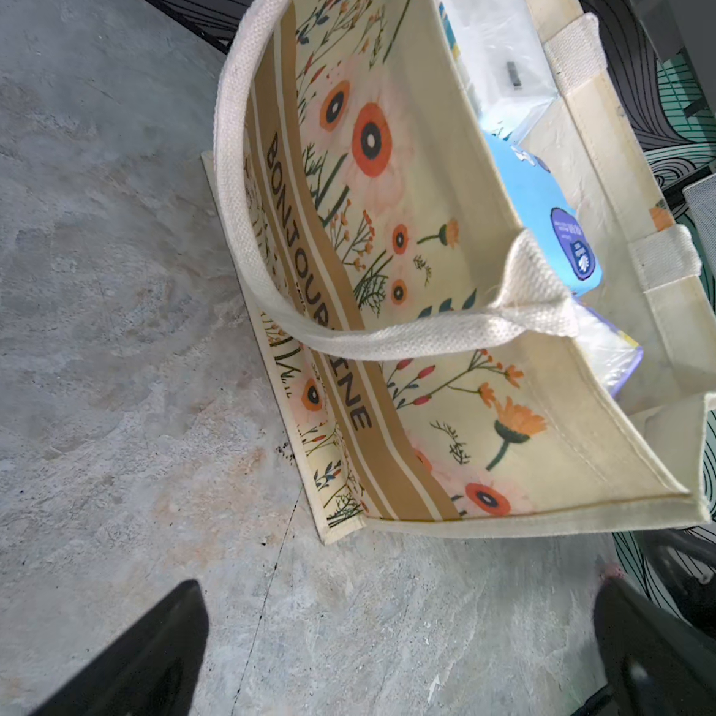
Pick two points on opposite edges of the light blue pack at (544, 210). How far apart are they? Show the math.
True size ≈ 9.7 cm
Edges: (505, 141), (589, 290)
Size in pixels = √((589 - 505)² + (290 - 141)²) = 171 px
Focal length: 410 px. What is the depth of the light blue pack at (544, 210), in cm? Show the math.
Depth = focal length · true size / size in pixels = 410 · 9.7 / 171 = 23.3 cm
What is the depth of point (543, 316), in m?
0.131
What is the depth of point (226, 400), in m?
0.340
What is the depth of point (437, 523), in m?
0.253
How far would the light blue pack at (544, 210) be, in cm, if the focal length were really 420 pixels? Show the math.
Depth = focal length · true size / size in pixels = 420 · 9.7 / 171 = 23.8 cm
